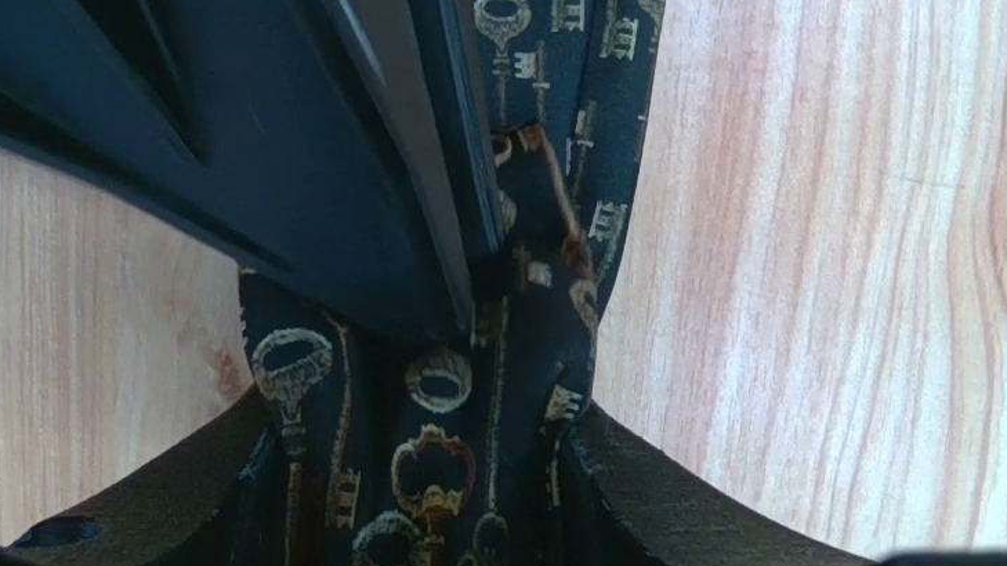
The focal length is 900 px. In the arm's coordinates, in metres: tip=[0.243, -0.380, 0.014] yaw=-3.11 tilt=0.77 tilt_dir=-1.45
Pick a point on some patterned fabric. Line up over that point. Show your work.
Patterned fabric: at (409, 544)
Going straight down, the gripper lands at: (420, 366)
Offset right in the picture ≈ 0.003 m
Offset up in the picture ≈ -0.011 m
Picture right, in the arm's axes = (cos(yaw), sin(yaw)) = (cos(-3.11), sin(-3.11)) = (-1.000, -0.032)
Picture up, in the arm's axes = (-sin(yaw), cos(yaw)) = (0.032, -1.000)
Move = offset right × picture right + offset up × picture up = 0.003 × (-1.000, -0.032) + (-0.011) × (0.032, -1.000) = (-0.003, 0.011) m
Goal = tip + move = (0.243, -0.380) + (-0.003, 0.011) = (0.240, -0.369) m
Distance to move = √((-0.003)² + 0.011²) = 0.011 m
Lined up already (within 0.02 m)? 0.011 < 0.02, so yes
